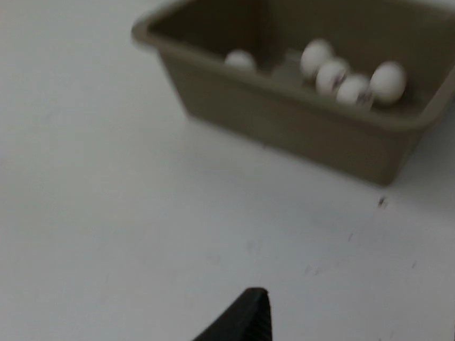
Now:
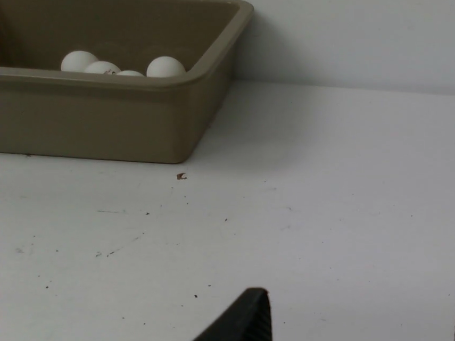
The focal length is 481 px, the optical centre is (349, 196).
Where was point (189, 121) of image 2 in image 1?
[405, 156]
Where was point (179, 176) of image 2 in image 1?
[381, 201]
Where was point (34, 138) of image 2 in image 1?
[276, 139]
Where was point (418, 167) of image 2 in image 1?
out of view
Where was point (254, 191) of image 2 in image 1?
[447, 234]
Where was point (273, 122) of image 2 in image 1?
out of view
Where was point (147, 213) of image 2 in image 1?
[353, 232]
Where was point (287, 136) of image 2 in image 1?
out of view
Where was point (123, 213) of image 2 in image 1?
[333, 227]
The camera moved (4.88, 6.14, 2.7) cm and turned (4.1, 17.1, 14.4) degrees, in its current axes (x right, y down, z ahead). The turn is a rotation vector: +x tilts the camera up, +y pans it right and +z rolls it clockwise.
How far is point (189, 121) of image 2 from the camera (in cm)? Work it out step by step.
Match in image 1: (405, 156)
Lens distortion: small
Without the rotation = (405, 156) rotated by (-4.1, -17.1, -14.4) degrees = (254, 196)
Parallax in y = 196 - 121 = 75 px
Pixels from centre = 196 - 196 = 0 px
Depth = (focal length * move down - pixels from centre * move ahead) / parallax = (481 * 6.14 - 0 * 2.7) / 75 = (2953.34 - 0) / 75 = 2953.34 / 75 = 39.4 cm
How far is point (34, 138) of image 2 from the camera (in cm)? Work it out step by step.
Match in image 1: (276, 139)
Lens distortion: small
Without the rotation = (276, 139) rotated by (-4.1, -17.1, -14.4) degrees = (110, 211)
Parallax in x = 110 - 34 = 76 px
Pixels from centre = 110 - 349 = -239 px
Depth = (focal length * move right - pixels from centre * move ahead) / parallax = (481 * 4.88 - (-239) * 2.7) / 76 = (2347.28 - (-645.3)) / 76 = 2992.58 / 76 = 39.4 cm
